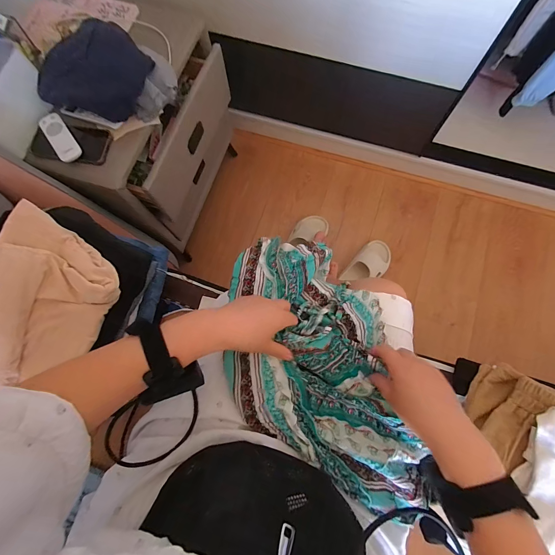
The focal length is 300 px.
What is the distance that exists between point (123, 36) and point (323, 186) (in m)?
0.696

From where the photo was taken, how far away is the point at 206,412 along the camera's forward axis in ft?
1.305

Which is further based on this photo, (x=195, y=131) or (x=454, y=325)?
(x=454, y=325)

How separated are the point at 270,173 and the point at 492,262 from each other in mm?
823

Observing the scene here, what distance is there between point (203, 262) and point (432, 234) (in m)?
0.781

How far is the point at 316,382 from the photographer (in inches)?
16.07

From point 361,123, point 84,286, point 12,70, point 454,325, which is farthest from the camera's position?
point 361,123

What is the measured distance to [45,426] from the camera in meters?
0.239

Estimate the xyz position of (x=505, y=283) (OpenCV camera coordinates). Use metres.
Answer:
(0.747, 0.019, 0.965)

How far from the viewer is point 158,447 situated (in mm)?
381

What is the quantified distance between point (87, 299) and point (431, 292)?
3.162ft

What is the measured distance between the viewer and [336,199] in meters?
1.056

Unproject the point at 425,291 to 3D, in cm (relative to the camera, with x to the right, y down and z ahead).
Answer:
(49.4, 4.5, 98.5)

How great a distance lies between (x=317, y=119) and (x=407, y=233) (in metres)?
0.520

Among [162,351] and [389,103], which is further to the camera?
[389,103]

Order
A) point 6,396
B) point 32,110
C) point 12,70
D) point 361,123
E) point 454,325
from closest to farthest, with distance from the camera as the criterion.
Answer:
1. point 6,396
2. point 12,70
3. point 32,110
4. point 454,325
5. point 361,123

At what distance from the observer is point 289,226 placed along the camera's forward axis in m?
1.039

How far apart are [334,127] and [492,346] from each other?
2.971 ft

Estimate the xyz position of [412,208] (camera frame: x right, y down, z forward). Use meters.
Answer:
(0.476, -0.245, 1.040)

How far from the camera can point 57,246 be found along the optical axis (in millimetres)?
370

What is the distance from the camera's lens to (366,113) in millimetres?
1024

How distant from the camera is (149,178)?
61.6 cm

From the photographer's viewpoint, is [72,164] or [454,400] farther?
[72,164]
